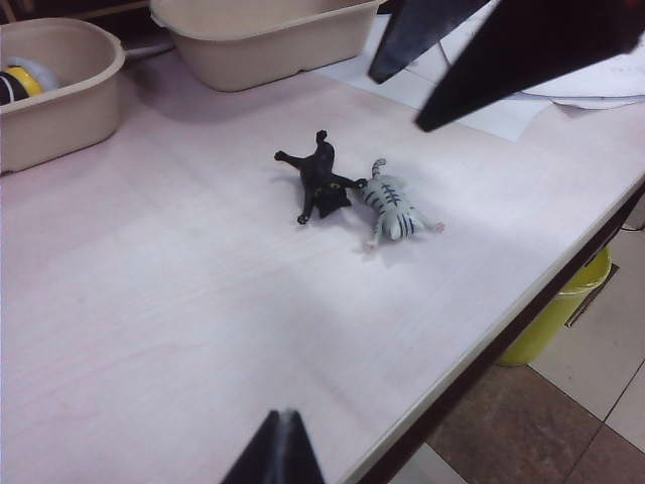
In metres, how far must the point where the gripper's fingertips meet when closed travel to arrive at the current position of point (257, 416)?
0.09

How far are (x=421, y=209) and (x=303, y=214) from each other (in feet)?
0.23

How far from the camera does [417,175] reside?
0.948 ft

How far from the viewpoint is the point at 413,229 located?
0.24 metres

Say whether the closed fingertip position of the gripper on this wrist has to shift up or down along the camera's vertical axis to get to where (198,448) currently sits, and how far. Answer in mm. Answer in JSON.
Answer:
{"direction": "down", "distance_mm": 39}

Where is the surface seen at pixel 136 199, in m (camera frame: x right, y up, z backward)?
(-0.113, 0.026, -0.266)

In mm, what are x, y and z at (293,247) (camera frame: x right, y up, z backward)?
(-20, -2, -244)

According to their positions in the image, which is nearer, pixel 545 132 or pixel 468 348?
pixel 468 348

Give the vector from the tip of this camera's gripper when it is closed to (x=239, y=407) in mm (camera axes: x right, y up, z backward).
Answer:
(-27, -28, -88)

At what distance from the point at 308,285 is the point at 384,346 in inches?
1.89

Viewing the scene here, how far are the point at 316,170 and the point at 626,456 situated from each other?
960 mm

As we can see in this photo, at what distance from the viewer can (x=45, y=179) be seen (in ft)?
0.90

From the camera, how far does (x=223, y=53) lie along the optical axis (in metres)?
0.32

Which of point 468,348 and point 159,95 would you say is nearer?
point 468,348

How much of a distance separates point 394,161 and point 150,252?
0.521 feet

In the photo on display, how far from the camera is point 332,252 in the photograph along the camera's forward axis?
0.24 m

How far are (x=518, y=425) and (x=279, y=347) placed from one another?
882 millimetres

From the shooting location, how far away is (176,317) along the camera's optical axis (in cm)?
21.2

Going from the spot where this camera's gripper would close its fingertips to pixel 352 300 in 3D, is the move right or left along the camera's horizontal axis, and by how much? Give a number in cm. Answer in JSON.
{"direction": "right", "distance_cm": 1.9}

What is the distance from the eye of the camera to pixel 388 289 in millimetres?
226

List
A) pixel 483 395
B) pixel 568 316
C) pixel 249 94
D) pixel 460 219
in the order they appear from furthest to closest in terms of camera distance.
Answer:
pixel 483 395, pixel 568 316, pixel 249 94, pixel 460 219

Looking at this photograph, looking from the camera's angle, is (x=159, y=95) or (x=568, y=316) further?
(x=568, y=316)

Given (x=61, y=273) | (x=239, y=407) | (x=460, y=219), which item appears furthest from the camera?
(x=460, y=219)

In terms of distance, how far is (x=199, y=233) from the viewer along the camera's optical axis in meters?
0.25

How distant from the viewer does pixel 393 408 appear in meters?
0.18

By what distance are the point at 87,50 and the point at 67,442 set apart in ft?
0.85

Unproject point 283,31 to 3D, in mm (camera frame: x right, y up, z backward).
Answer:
(-34, 151, -329)
